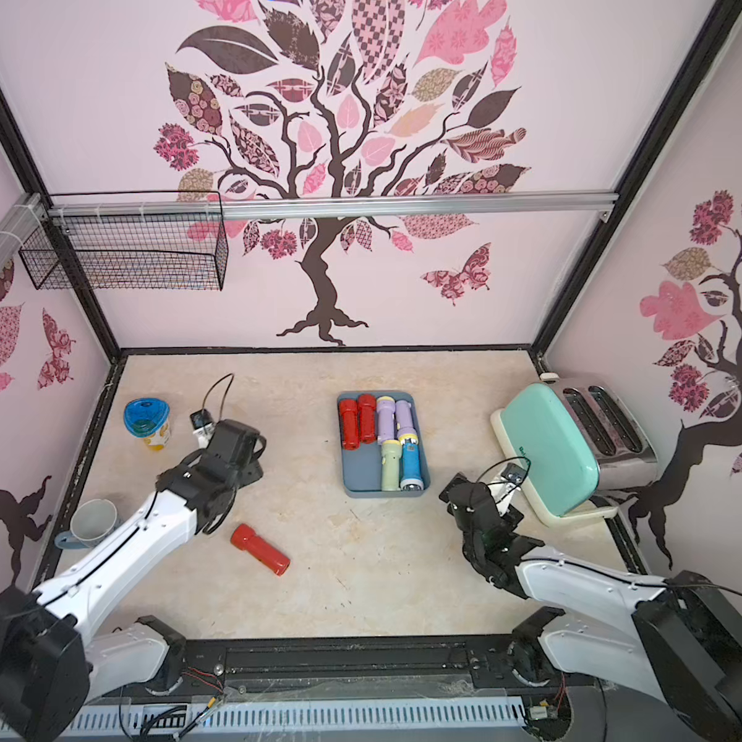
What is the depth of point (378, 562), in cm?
87.4
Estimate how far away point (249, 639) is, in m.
0.783
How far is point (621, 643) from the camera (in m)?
0.535
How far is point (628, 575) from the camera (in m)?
0.511
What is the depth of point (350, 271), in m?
1.115
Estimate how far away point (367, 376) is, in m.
1.182
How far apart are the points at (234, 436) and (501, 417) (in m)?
0.675
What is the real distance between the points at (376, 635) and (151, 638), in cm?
38.8
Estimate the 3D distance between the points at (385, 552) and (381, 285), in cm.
64.7
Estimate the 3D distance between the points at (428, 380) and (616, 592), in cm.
72.1
